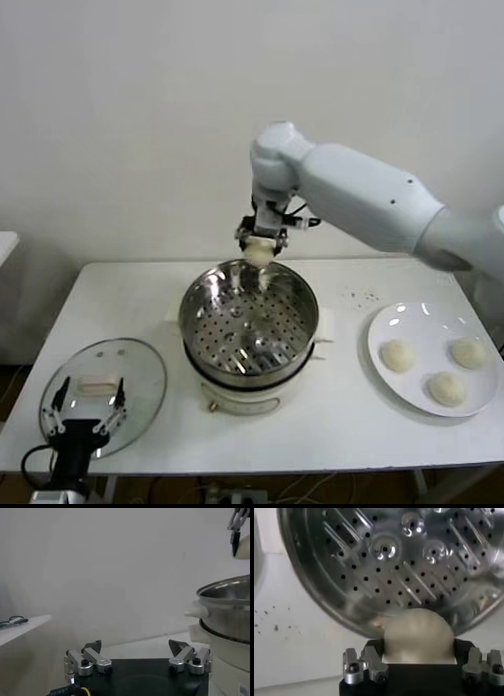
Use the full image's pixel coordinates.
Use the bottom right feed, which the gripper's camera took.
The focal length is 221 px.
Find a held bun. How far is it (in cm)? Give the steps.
Position in the image: (416, 635)
Opposite edges: (384, 636), (453, 636)
Apparent span = 453 − 384 = 69 px
Actual span ≈ 7.4 cm
Depth = focal length × actual span / apparent span = 221 × 7.4 / 69 = 23.7 cm
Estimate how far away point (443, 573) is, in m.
0.340
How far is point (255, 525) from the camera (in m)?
0.418
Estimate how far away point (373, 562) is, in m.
0.322
